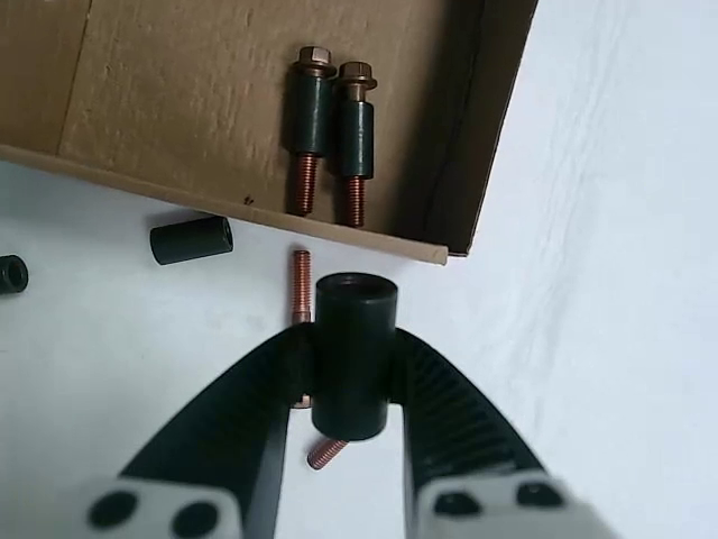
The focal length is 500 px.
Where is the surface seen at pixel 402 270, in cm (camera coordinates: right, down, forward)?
(1.6, 0.0, 24.7)

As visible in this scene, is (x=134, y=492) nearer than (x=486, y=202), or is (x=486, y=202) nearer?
(x=134, y=492)

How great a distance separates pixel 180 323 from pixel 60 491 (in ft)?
0.323

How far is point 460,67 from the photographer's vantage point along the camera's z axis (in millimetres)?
242

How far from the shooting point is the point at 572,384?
253 mm

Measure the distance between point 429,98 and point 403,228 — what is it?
0.063 meters

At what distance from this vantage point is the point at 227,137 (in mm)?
239

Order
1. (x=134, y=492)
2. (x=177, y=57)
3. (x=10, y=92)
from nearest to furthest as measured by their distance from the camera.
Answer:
(x=134, y=492) < (x=10, y=92) < (x=177, y=57)

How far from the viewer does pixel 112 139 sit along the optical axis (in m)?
0.238

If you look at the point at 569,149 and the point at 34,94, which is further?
the point at 569,149

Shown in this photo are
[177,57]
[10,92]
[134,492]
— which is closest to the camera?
[134,492]

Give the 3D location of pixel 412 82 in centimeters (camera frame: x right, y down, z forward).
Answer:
(2.1, -8.9, 24.2)

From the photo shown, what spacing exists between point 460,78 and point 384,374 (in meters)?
0.168

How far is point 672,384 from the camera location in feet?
0.837

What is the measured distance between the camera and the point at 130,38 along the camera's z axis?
237mm

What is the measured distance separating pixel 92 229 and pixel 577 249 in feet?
0.768

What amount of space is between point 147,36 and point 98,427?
7.31 inches

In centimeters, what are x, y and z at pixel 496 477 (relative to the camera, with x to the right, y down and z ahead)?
(2.1, 3.4, 8.4)

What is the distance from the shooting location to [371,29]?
24.1 cm

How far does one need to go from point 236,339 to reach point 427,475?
176 mm

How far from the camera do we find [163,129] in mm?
238

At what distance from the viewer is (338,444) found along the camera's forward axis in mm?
242

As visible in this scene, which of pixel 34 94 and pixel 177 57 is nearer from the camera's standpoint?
pixel 34 94
